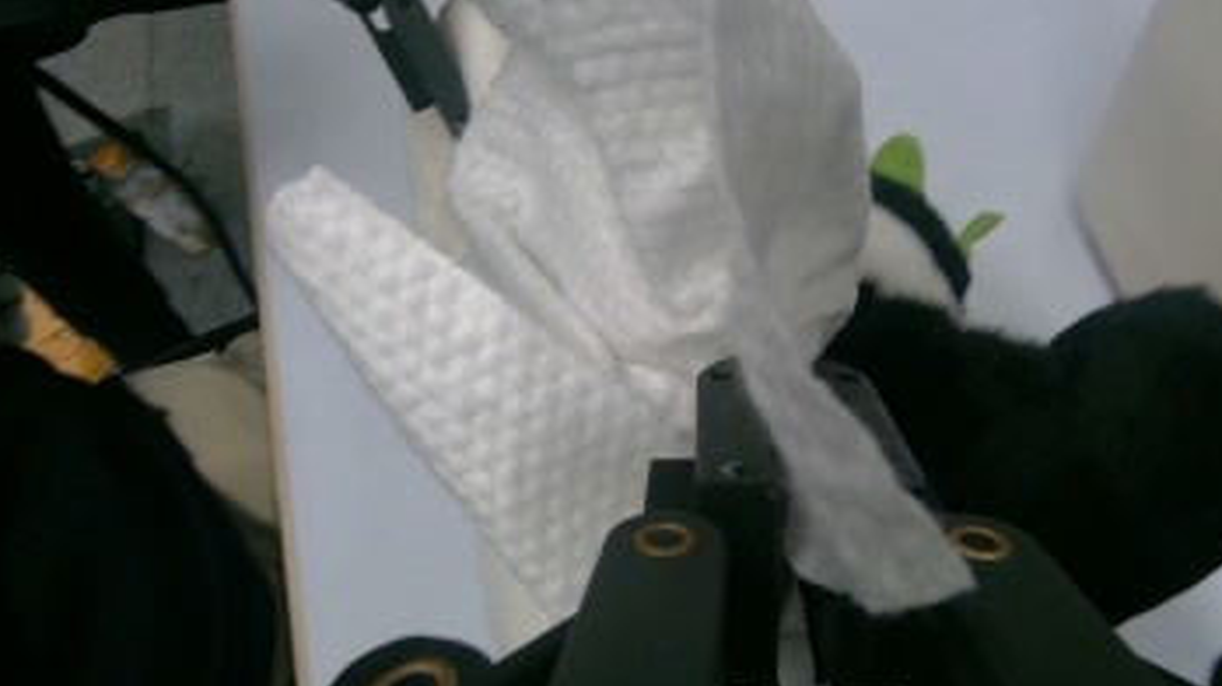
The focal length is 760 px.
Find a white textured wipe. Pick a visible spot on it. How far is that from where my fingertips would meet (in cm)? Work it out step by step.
Where the fingertips would meet: at (759, 419), depth ≈ 11.2 cm
White textured wipe: at (660, 190), depth ≈ 11.3 cm
Forward = object depth - fingertip depth = 11.3 - 11.2 = 0.1 cm
Right of the fingertips ≈ -1.5 cm
Down from the fingertips ≈ -3.4 cm
Total distance = √(forward² + right² + down²) = √(0.1² + (-1.5)² + (-3.4)²) = 3.7 cm
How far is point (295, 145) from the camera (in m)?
0.345
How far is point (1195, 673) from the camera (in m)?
0.219
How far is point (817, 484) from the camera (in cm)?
7.7
